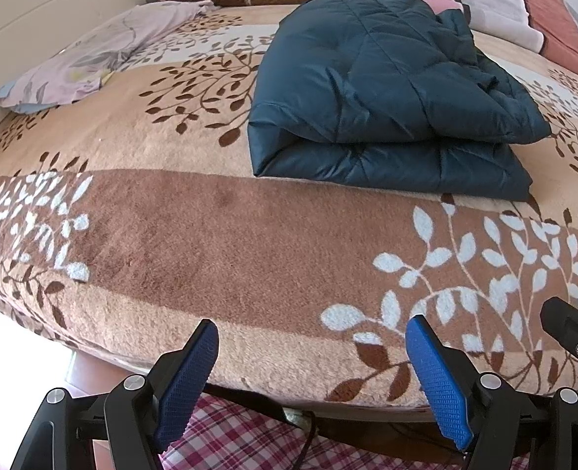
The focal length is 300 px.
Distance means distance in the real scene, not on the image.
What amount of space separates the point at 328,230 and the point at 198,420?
0.569ft

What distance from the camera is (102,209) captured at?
0.882 feet

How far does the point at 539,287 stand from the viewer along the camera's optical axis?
0.637ft

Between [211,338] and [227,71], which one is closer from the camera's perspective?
[211,338]

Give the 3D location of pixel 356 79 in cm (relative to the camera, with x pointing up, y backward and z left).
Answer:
(11.3, -19.3, -4.7)

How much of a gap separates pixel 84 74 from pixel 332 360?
69.9cm

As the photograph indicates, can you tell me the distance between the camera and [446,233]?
9.03 inches

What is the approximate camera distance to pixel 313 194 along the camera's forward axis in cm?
25.9

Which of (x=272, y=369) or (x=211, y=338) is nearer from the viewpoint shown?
(x=211, y=338)

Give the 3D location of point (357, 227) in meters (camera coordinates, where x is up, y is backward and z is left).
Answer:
(0.006, -0.239, -0.055)

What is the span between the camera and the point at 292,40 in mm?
233

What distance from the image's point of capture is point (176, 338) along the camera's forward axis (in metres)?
0.201

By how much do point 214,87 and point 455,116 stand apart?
1.104 feet

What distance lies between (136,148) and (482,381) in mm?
377

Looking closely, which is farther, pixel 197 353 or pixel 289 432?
pixel 289 432

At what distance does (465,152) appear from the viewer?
0.732ft

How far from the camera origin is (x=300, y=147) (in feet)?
0.756

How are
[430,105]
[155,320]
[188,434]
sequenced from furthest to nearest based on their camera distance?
[155,320], [430,105], [188,434]

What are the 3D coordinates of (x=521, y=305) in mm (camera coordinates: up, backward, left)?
(-57, -189, -191)

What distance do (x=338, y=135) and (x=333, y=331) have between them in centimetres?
14.2

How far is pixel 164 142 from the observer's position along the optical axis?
31.7 centimetres

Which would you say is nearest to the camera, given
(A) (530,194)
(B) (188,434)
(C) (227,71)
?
(B) (188,434)

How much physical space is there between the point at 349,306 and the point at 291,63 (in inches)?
7.65
